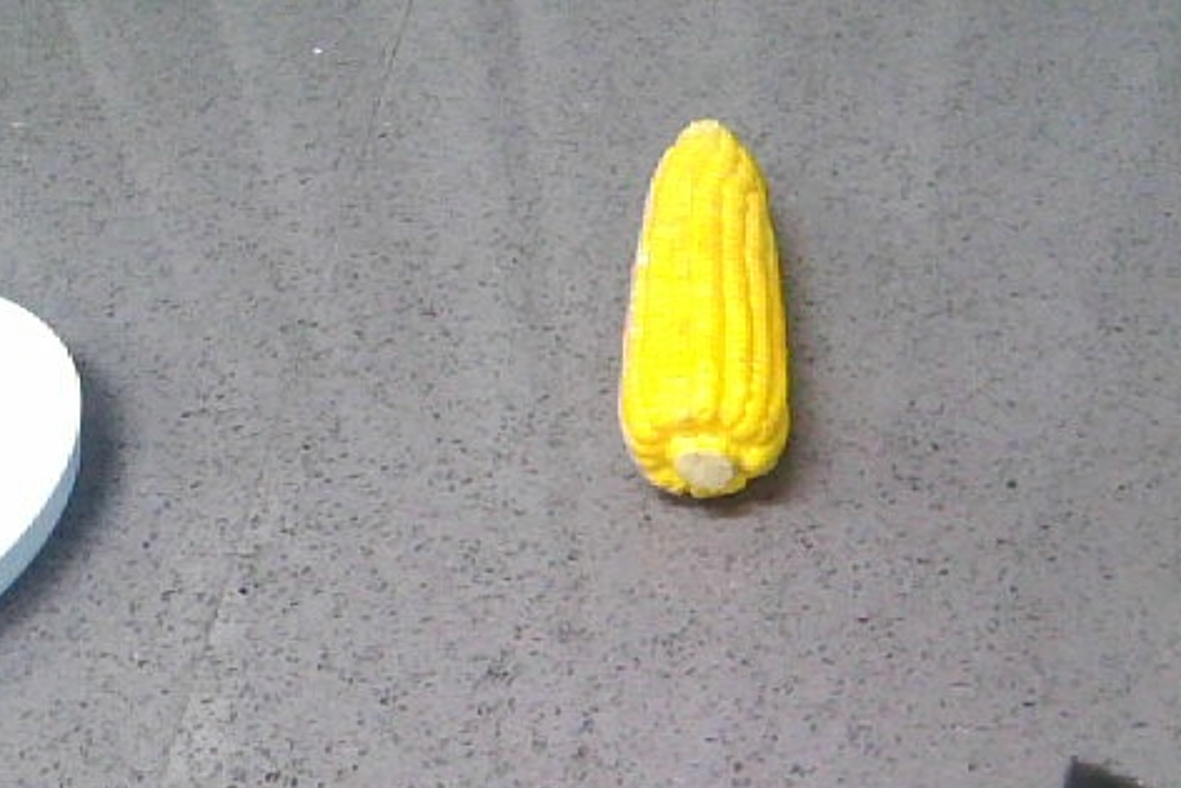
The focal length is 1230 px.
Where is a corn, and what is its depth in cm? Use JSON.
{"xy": [704, 416], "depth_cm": 34.9}
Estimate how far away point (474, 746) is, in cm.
32.5
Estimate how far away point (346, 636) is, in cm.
35.0
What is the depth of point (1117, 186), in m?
0.48
